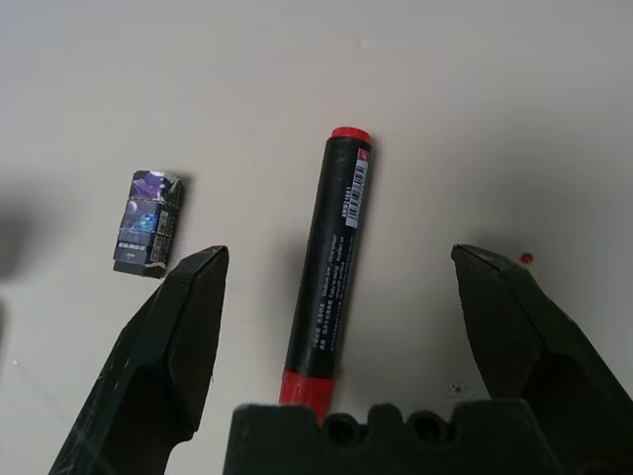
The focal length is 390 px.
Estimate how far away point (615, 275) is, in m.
0.13
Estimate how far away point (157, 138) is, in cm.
17.1
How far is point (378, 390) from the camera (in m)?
0.14
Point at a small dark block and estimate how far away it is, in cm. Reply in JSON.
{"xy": [148, 223], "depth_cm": 15.8}
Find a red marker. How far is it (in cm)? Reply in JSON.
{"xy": [330, 268], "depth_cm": 14.1}
